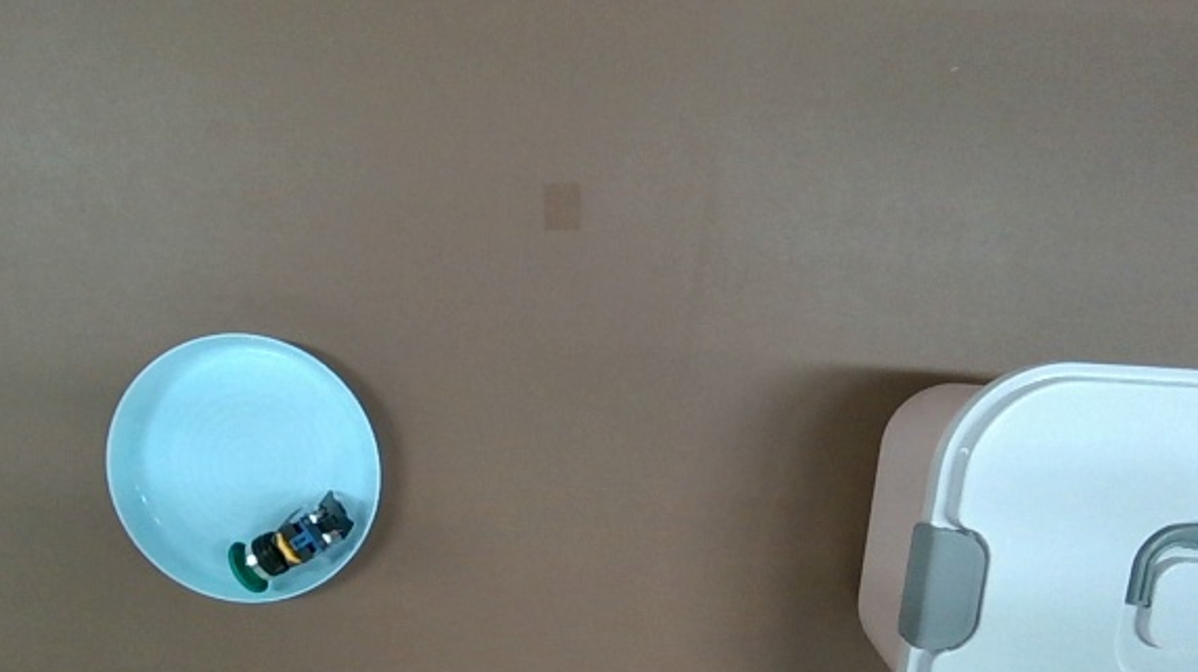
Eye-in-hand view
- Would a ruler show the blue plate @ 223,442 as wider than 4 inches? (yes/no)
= yes
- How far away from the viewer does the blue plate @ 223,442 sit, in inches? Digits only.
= 21.8
